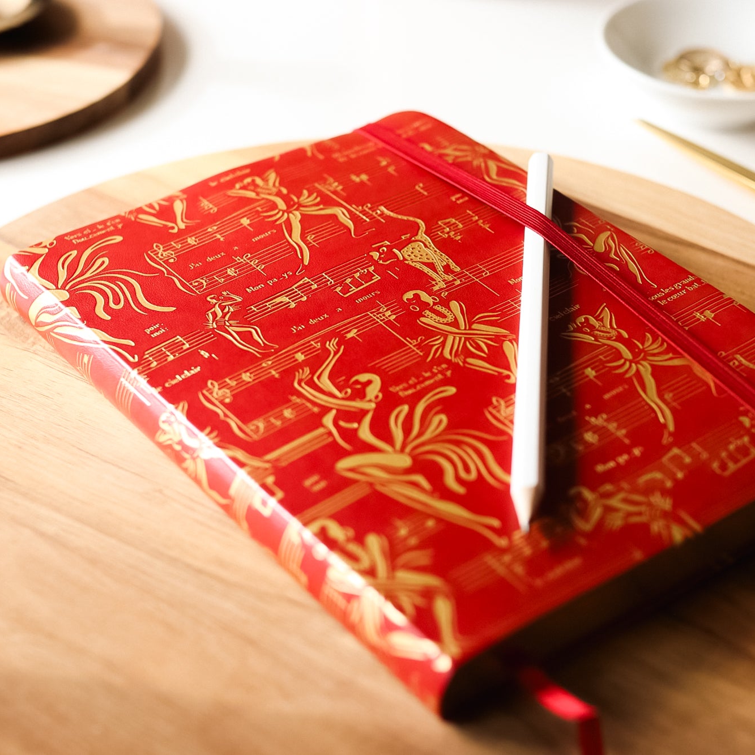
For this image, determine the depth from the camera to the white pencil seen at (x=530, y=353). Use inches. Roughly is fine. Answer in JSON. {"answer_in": 17}
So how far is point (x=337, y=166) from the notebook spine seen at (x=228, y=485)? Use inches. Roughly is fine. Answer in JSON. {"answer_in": 6}
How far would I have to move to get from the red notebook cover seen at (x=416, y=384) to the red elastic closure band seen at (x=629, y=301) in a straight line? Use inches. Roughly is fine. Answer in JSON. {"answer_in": 3}
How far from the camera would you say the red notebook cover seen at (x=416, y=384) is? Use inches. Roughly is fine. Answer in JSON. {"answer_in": 17}
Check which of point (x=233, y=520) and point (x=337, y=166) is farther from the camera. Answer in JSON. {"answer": "point (x=337, y=166)"}
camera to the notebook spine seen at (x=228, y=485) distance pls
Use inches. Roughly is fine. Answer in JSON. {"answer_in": 16}
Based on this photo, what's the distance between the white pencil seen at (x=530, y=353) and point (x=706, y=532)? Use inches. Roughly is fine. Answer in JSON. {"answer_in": 3}
